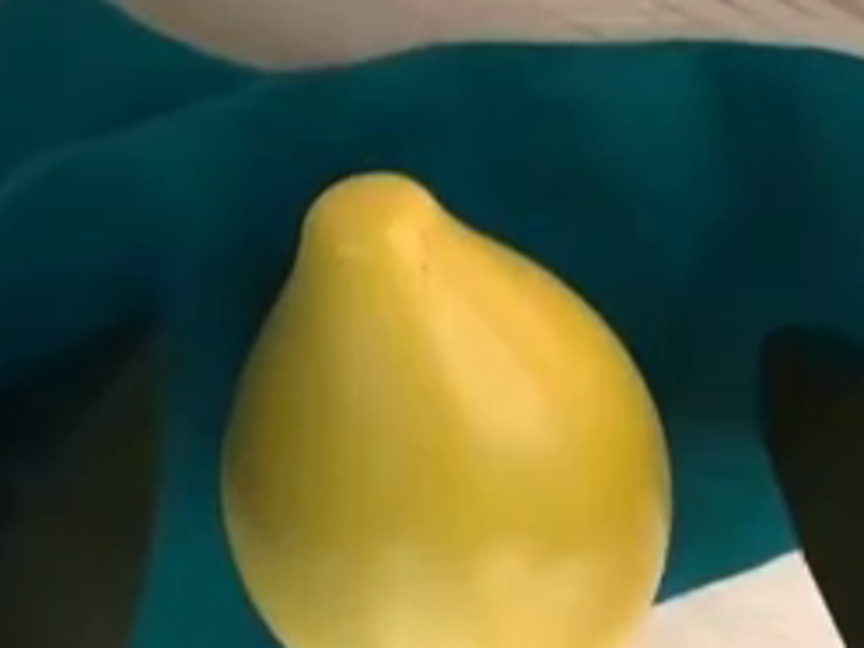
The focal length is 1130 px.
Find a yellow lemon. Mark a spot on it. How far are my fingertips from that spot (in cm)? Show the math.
Where the fingertips would meet: at (467, 374), depth ≈ 10.9 cm
Yellow lemon: at (449, 453), depth ≈ 10.3 cm
Forward = object depth - fingertip depth = 10.3 - 10.9 = -0.6 cm
Right of the fingertips ≈ -0.2 cm
Down from the fingertips ≈ 0.6 cm
Straight-line distance = sqrt(forward^2 + right^2 + down^2) = sqrt((-0.6)^2 + (-0.2)^2 + 0.6^2) = 0.9 cm
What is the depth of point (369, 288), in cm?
10.2
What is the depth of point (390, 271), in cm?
10.2
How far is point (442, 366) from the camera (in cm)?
10.3
